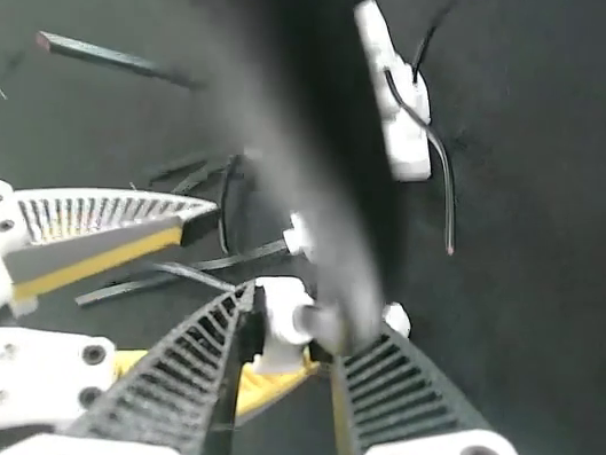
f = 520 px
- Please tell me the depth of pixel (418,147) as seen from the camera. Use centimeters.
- 27.8cm
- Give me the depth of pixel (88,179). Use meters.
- 0.342m
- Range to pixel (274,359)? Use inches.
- 5.1in
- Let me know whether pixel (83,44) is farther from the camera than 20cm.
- yes
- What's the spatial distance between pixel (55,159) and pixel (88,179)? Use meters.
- 0.037m
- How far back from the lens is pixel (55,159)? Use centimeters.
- 36.0cm
